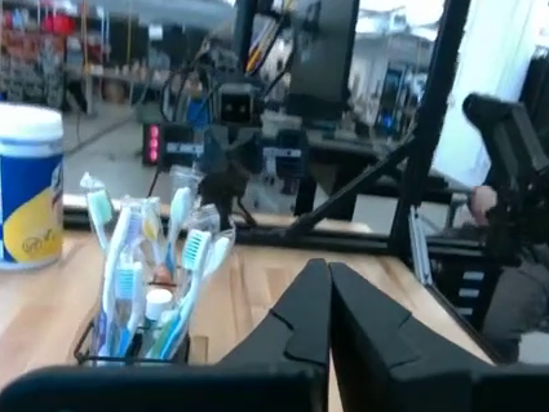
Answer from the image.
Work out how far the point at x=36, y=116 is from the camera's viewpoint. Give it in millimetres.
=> 582 millimetres
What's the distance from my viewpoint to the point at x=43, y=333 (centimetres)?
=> 46.9 centimetres
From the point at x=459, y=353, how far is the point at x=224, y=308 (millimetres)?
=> 542 millimetres
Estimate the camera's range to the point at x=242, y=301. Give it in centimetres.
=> 60.3 centimetres
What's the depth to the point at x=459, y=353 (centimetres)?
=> 6.0 centimetres
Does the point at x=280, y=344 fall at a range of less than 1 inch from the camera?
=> no
